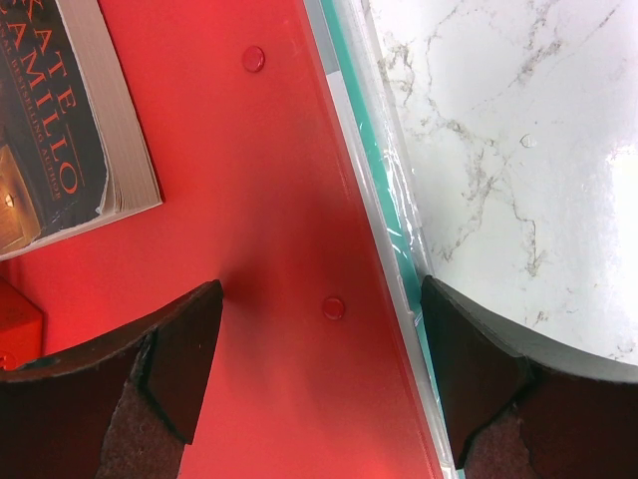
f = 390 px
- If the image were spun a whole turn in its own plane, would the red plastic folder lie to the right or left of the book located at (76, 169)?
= right
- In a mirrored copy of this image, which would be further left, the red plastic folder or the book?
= the red plastic folder
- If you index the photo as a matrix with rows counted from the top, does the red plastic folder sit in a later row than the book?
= yes
